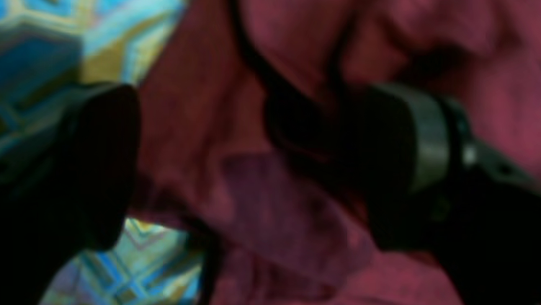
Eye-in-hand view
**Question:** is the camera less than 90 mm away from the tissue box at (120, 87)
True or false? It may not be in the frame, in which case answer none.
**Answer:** none

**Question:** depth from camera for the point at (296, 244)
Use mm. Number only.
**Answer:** 124

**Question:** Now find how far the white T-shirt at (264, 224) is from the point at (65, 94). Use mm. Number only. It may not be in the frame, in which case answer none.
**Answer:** none

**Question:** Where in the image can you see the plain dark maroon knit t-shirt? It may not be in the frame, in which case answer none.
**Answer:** (442, 51)

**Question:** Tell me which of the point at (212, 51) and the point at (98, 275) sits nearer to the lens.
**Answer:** point at (212, 51)

